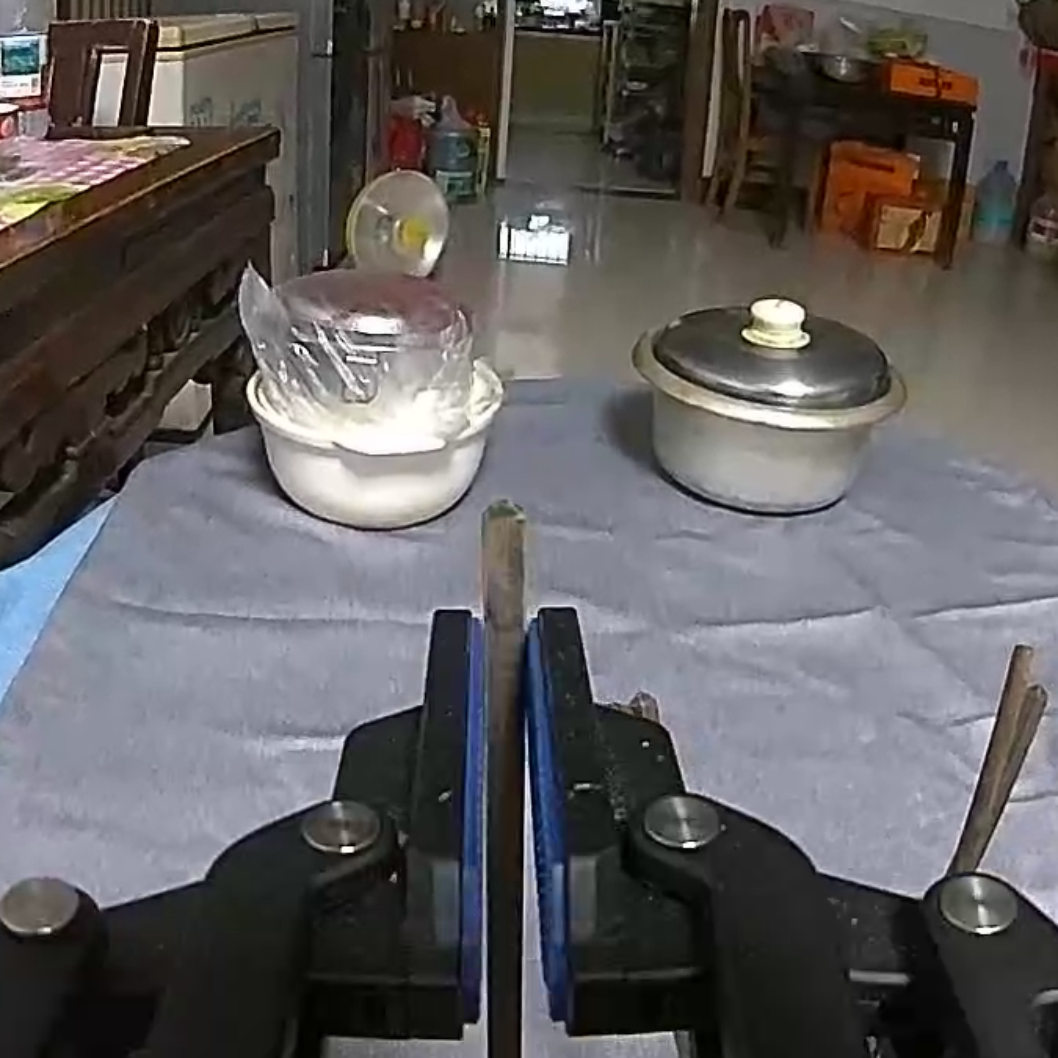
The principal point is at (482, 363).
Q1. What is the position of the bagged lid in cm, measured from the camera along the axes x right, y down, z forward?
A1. (-7.3, -3.8, 62.8)

